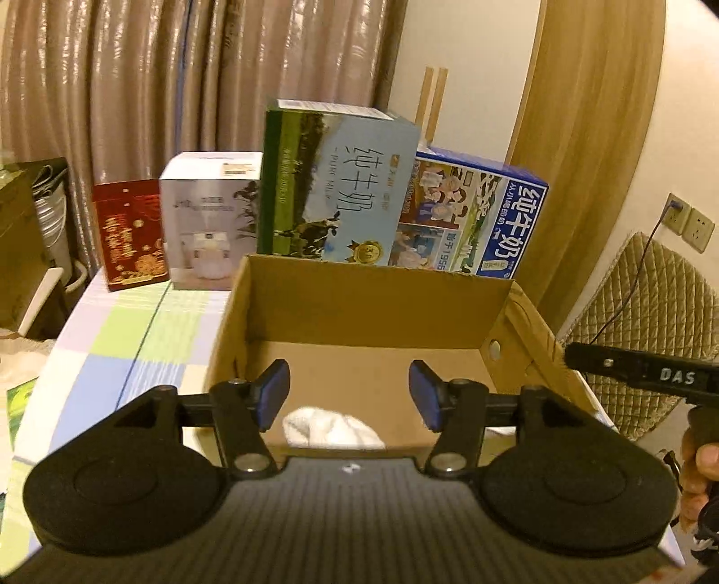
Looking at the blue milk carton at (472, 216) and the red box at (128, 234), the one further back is the blue milk carton.
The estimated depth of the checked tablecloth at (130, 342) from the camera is 14.5 inches.
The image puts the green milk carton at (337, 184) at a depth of 16.7 inches.
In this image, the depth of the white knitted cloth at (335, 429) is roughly 11.5 inches.
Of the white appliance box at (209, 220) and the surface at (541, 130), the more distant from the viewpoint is the surface at (541, 130).
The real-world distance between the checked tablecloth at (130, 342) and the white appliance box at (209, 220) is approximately 7.7 inches.
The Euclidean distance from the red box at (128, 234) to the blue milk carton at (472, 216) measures 21.3 inches.
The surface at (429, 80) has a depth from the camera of 32.6 inches.
